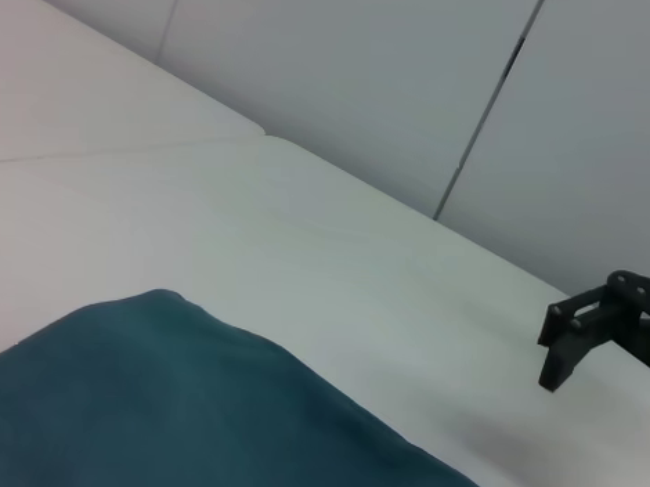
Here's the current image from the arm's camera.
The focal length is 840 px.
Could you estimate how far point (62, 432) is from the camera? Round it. Point (62, 432) sits about 14 in away.
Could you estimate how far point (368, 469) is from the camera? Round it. Point (368, 469) sits about 16 in away.
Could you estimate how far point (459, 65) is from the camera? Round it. Point (459, 65) sits about 34 in away.
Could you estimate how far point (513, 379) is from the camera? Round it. Point (513, 379) sits about 24 in away.
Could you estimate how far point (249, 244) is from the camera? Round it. Point (249, 244) sits about 25 in away.
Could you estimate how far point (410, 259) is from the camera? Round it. Point (410, 259) sits about 30 in away.
